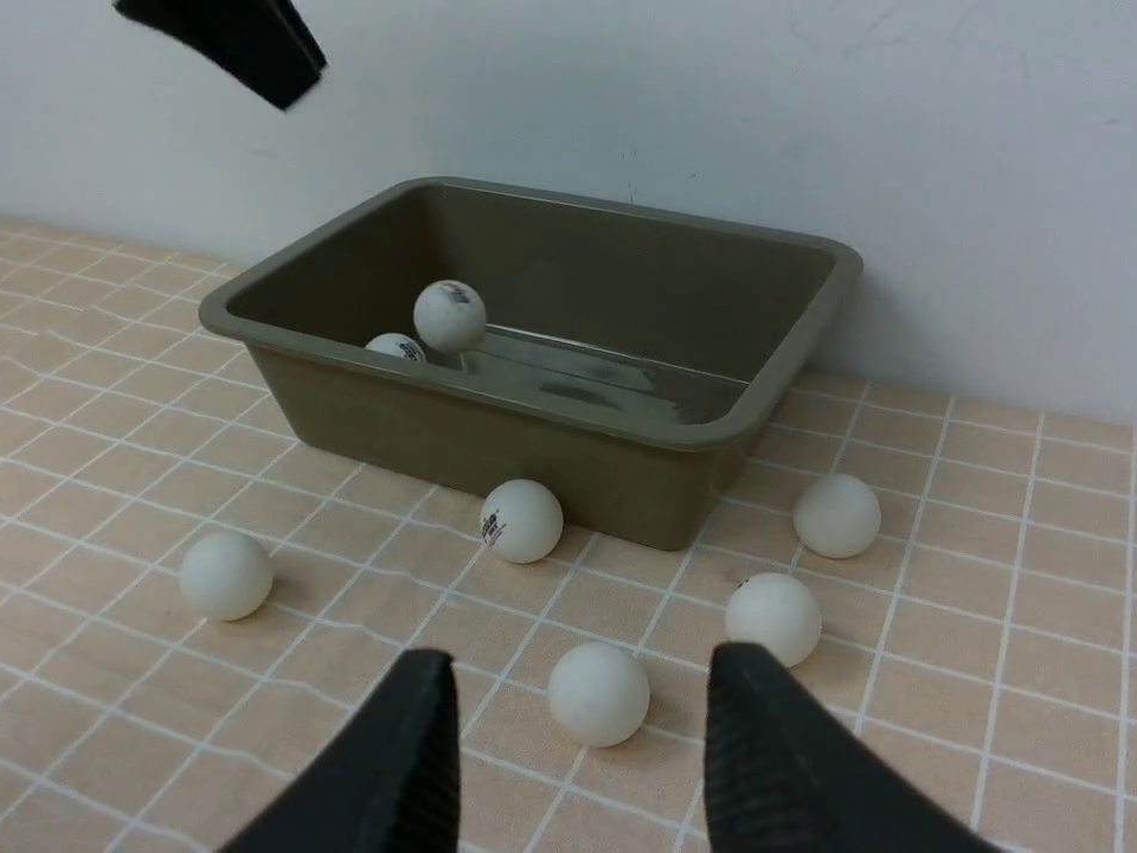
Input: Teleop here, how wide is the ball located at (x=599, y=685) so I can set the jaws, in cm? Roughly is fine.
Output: 4
